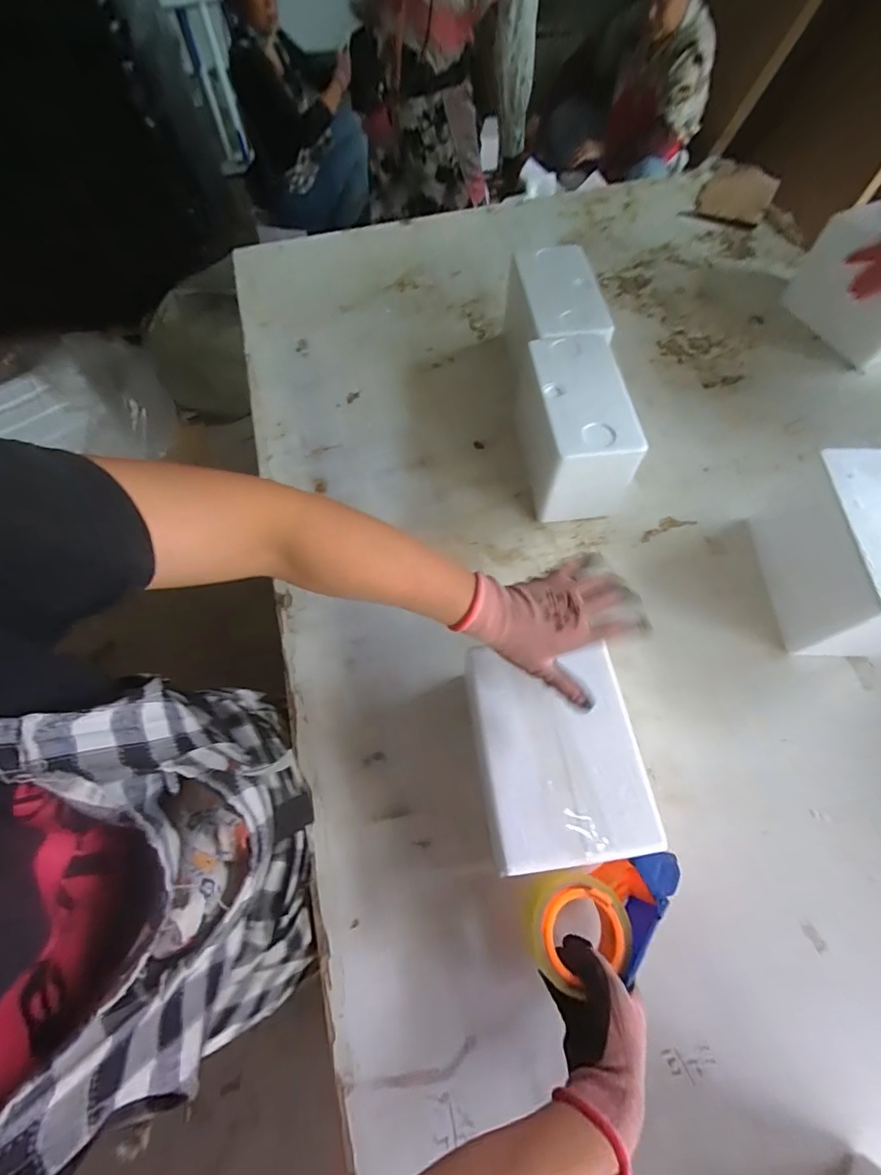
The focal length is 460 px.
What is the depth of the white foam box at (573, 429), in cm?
66.9
